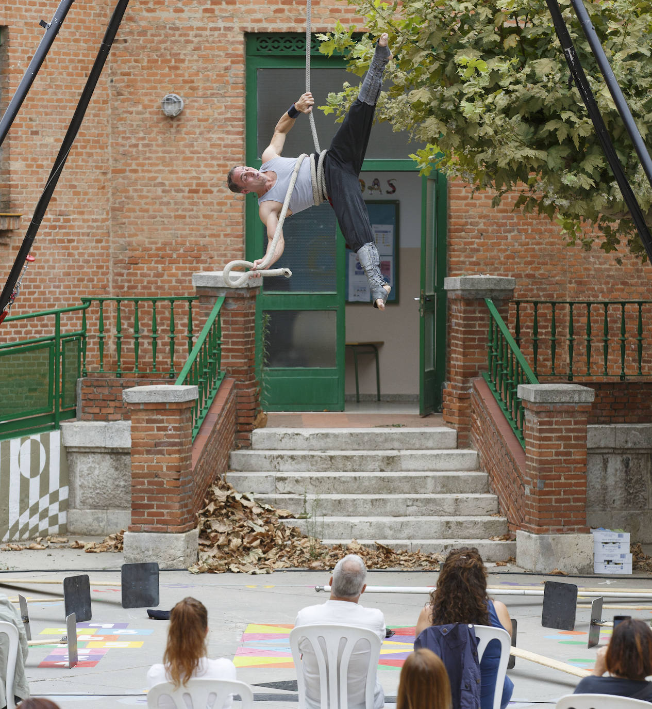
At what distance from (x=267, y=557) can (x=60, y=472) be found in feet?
9.97

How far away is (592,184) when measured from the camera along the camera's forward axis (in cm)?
1450

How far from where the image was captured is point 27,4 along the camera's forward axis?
23.0 meters

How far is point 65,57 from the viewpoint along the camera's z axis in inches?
927

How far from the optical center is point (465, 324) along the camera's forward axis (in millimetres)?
21656

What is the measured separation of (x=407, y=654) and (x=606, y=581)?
5.02 meters

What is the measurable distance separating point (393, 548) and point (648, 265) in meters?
6.35

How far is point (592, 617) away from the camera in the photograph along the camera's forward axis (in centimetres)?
1420

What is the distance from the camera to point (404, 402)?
27734 millimetres

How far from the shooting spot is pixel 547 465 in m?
18.9

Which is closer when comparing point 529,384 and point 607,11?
point 607,11

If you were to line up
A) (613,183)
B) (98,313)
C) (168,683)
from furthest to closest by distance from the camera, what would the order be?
(98,313) > (613,183) > (168,683)

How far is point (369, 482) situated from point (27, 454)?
3253 mm

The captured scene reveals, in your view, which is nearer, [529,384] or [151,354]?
[529,384]

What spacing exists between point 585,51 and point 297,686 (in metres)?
4.96

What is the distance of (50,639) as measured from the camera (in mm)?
14727

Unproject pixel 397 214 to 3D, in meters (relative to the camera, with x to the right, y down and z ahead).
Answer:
(0.92, -1.80, 28.34)

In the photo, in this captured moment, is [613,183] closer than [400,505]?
Yes

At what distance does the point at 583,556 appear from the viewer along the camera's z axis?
19.0m

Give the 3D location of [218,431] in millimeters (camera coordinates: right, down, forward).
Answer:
(-1000, 719, 20500)

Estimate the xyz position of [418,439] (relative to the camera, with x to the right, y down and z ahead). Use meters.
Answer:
(0.91, 0.83, 21.58)

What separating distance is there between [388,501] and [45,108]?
6247 millimetres

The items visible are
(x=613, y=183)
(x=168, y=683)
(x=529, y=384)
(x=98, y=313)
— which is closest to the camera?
(x=168, y=683)
